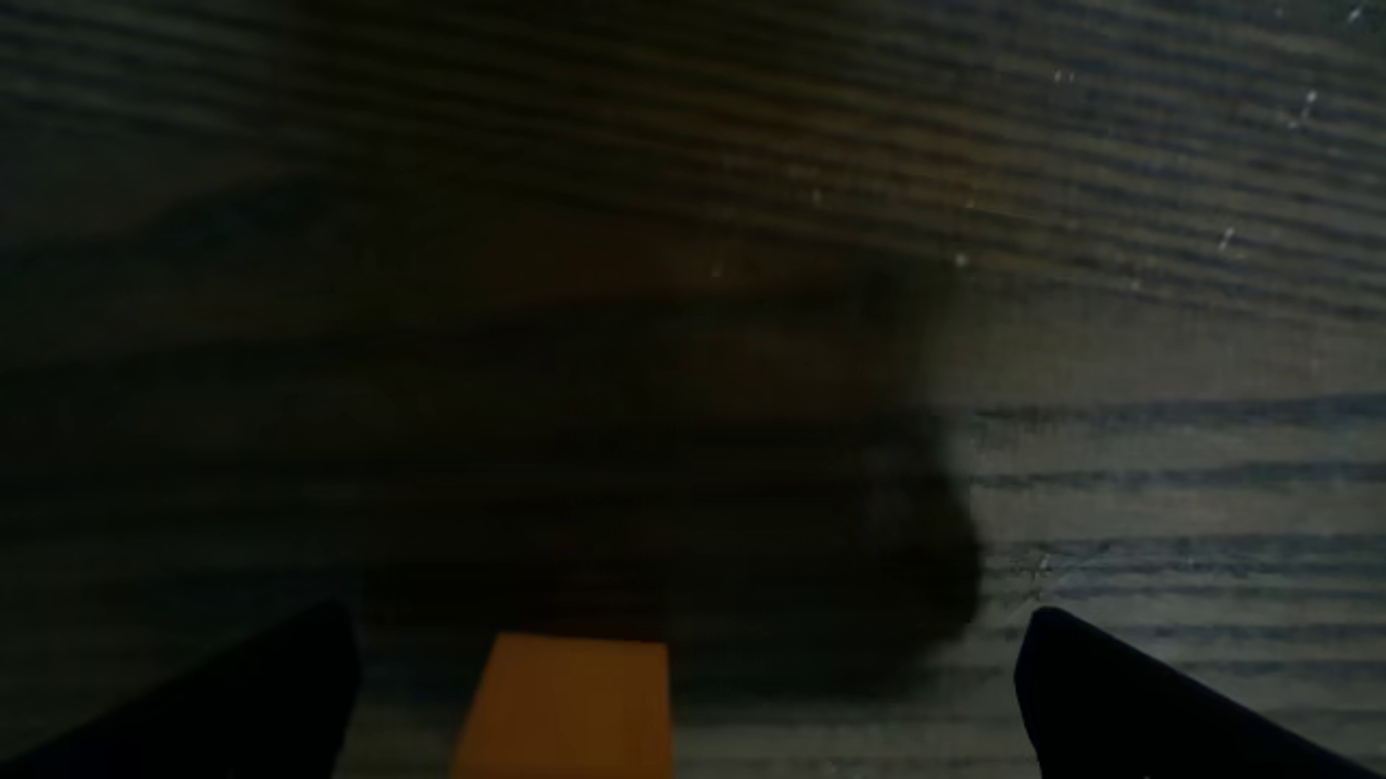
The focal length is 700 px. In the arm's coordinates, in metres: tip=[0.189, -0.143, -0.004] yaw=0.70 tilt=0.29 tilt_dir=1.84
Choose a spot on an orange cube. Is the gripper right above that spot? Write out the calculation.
Orange cube: at (561, 704)
Going straight down, the gripper lands at: (676, 617)
Gap right in the image ~ -0.016 m
Gap up in the image ~ -0.006 m
Image right, in the arm's axes = (cos(yaw), sin(yaw)) = (cos(0.70), sin(0.70)) = (0.765, 0.644)
Image up, in the arm's axes = (-sin(yaw), cos(yaw)) = (-0.644, 0.765)
Move = gap right * image right + gap up * image up = -0.016 * (0.765, 0.644) + (-0.006) * (-0.644, 0.765) = (-0.008, -0.015) m
Target = tip + move = (0.189, -0.143) + (-0.008, -0.015) = (0.181, -0.158) m
Length of the move = sqrt((-0.008)**2 + (-0.015)**2) = 0.017 m
Lined up (within 0.02 m)? 0.017 < 0.02, so yes
